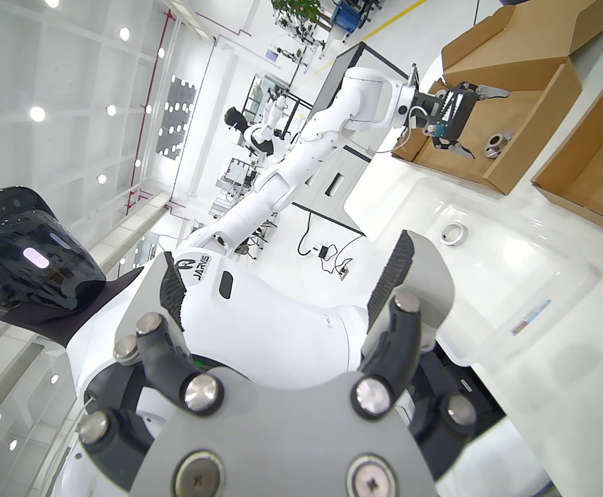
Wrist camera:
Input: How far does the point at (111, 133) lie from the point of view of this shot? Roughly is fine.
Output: roughly 4.9 m
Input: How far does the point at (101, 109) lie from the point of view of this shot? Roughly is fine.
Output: roughly 4.4 m
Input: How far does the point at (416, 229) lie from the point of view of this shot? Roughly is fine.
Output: roughly 0.5 m
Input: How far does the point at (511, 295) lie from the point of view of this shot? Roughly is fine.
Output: roughly 0.3 m
